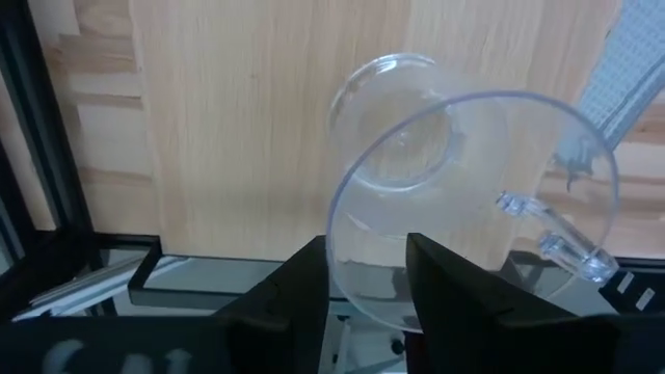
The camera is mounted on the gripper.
**Estimate depth: the spot at pixel (442, 350). Use centimeters. Leave out the unit.**
7.9

**From this vantage point, how far off is the spot at pixel (366, 182) (centimeters)? Leave out the unit.**
16.5

**Which of these two is further from the camera: the spot at pixel (356, 91), the spot at pixel (403, 225)?**
spot at pixel (403, 225)

